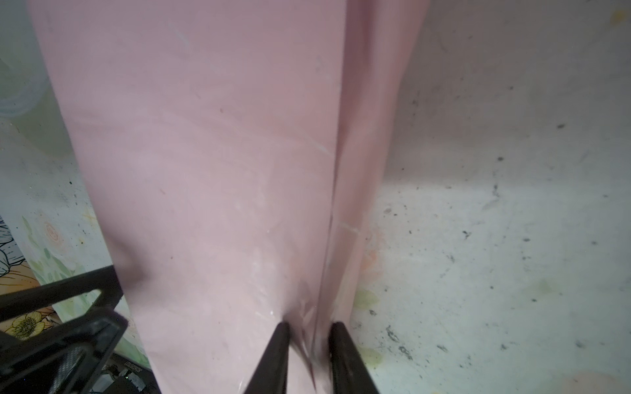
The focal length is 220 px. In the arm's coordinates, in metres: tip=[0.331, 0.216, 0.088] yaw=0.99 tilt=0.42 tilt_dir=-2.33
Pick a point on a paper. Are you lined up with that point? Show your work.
Paper: pixel (204, 153)
Where the gripper would land: (307, 335)
Gap right in the picture ≈ -0.039 m
Gap up in the picture ≈ 0.069 m
Picture right, in the arm's axes = (cos(yaw), sin(yaw)) = (cos(0.99), sin(0.99)) = (0.549, 0.836)
Picture up, in the arm's axes = (-sin(yaw), cos(yaw)) = (-0.836, 0.549)
Move = gap right × picture right + gap up × picture up = -0.039 × (0.549, 0.836) + 0.069 × (-0.836, 0.549) = (-0.079, 0.005) m
Goal = tip + move = (0.331, 0.216) + (-0.079, 0.005) = (0.252, 0.221) m
Length of the move = √((-0.079)² + 0.005²) = 0.079 m
Lined up (within 0.02 m)? 0.079 ≥ 0.02, so no
